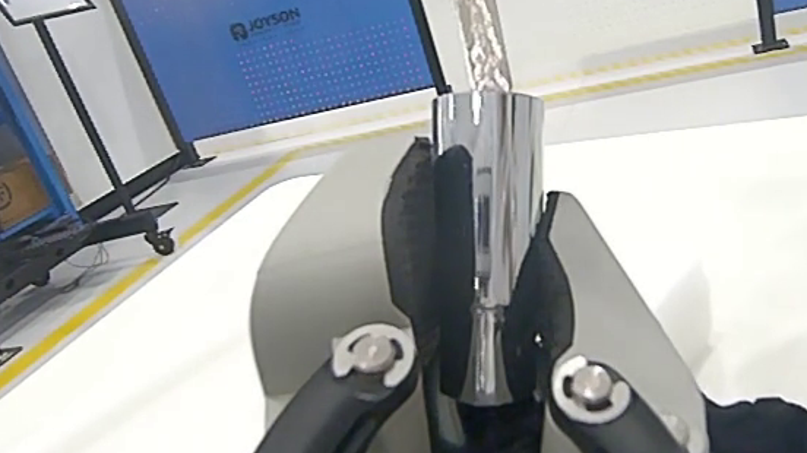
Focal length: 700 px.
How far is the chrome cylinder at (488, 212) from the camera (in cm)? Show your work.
True size ≈ 5.2 cm
Opposite edges: (486, 91), (492, 405)
Apparent size = √((492 − 486)² + (405 − 91)²) = 314 px
Depth = focal length × true size / apparent size = 700 × 5.2 / 314 = 11.6 cm
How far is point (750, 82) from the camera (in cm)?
262.1
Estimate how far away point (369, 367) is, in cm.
9.1
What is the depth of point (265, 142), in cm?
368.1
